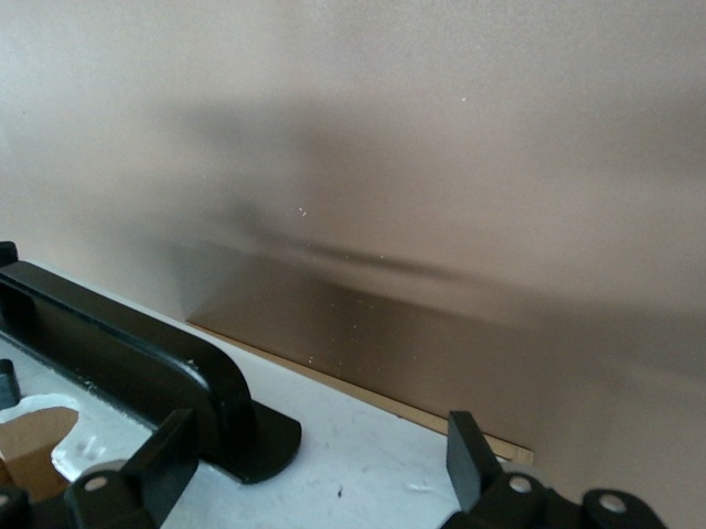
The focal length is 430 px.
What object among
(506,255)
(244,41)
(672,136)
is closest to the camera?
(672,136)

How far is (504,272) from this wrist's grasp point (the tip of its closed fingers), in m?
0.123

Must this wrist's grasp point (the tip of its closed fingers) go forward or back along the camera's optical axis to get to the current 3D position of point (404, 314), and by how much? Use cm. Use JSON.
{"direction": "forward", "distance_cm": 11.7}

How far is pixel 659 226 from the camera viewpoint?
17.9cm

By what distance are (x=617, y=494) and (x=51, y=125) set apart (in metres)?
0.504

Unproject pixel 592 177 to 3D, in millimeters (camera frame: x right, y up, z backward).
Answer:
(103, 39, -185)

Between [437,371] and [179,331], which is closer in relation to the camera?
[179,331]

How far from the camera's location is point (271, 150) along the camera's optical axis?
275mm

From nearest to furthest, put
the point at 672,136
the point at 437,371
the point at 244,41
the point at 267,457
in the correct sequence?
the point at 267,457, the point at 672,136, the point at 244,41, the point at 437,371

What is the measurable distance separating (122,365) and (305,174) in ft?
0.494

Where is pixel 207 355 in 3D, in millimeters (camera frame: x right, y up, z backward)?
(-50, -30, -144)

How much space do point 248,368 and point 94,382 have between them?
0.061 metres

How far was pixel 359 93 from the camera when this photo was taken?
226mm

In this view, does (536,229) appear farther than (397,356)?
No

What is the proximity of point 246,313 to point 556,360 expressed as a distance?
0.251 metres

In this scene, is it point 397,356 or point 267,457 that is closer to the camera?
point 267,457

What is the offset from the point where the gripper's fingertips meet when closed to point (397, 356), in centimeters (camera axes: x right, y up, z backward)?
(4.0, -0.4, -13.6)

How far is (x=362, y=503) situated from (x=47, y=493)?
0.287 meters

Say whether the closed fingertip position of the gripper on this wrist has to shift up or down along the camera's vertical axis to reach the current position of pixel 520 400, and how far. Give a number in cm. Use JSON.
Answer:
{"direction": "down", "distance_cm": 2.2}

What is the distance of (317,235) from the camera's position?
0.289m

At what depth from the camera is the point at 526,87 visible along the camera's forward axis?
183mm

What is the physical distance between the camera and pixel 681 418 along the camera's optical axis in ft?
0.685

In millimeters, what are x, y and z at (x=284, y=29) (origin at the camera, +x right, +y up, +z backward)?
(-39, 130, -233)

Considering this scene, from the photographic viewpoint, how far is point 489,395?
0.881 feet

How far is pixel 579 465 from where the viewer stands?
0.828ft

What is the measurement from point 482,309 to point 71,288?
207 mm

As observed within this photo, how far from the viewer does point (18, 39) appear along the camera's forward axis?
0.373m
